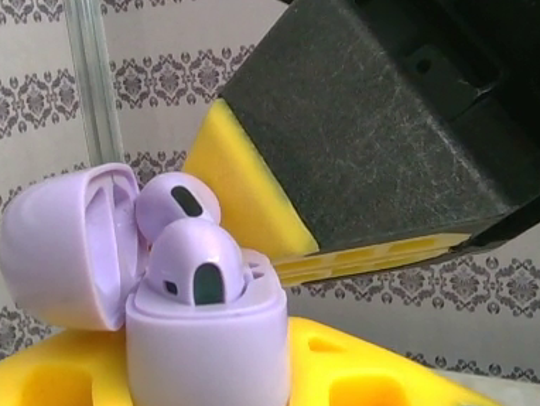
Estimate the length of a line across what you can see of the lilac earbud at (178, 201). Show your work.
Physical span: about 1.2 cm
Edges: (136, 215), (211, 192)
Apparent span = sqrt((211 - 136)^2 + (215 - 192)^2) = 78 px
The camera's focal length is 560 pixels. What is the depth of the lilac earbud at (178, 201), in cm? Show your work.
Depth = focal length * physical span / apparent span = 560 * 1.2 / 78 = 8.6 cm
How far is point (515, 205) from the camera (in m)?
0.096
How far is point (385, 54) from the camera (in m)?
0.105
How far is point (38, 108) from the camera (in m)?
0.724
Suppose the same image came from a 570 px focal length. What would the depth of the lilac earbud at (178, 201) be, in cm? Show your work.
Depth = focal length * physical span / apparent span = 570 * 1.2 / 78 = 8.8 cm
